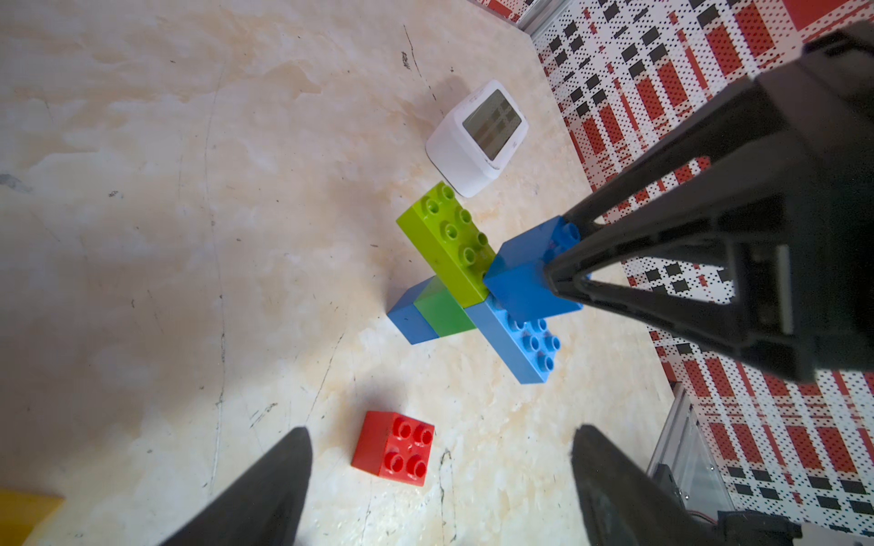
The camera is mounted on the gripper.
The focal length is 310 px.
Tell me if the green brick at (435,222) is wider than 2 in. No.
